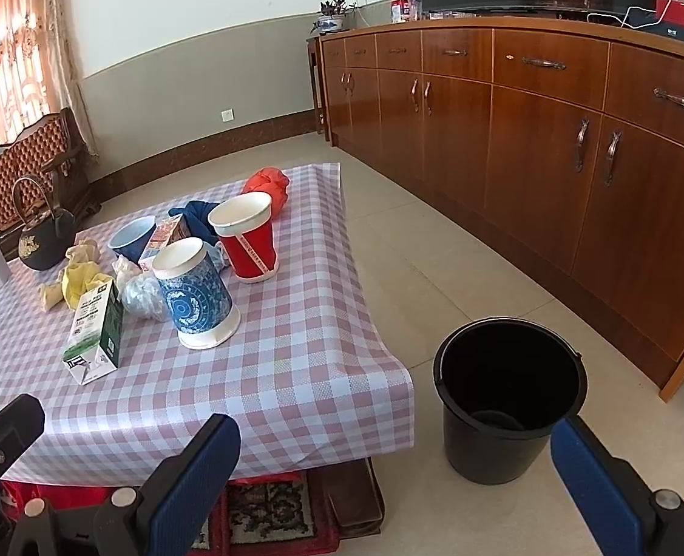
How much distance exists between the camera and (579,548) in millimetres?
419

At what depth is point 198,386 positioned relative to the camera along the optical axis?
289mm

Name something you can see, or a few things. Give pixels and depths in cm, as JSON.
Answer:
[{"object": "long wooden sideboard", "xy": [602, 134], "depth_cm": 62.2}, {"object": "black bucket", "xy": [508, 399], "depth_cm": 65.3}]

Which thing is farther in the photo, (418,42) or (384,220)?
(384,220)

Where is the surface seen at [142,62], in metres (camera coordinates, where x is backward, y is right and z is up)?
(-2.050, -1.466, 1.535)

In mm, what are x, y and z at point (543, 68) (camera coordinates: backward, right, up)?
(-705, 463, 527)

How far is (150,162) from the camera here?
247.4cm

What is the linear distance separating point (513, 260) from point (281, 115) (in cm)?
223.1

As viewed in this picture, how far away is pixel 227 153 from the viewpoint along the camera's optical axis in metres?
2.673

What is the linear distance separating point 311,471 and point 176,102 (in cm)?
266.0

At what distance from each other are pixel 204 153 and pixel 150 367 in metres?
2.655

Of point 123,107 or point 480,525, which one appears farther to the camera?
point 123,107

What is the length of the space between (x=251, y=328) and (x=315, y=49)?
2376 millimetres

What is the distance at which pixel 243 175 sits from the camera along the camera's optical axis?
2198mm

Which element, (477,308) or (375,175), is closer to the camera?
(477,308)

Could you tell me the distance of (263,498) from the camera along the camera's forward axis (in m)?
0.531

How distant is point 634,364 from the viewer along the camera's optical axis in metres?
0.702

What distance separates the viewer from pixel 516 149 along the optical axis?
90.3cm
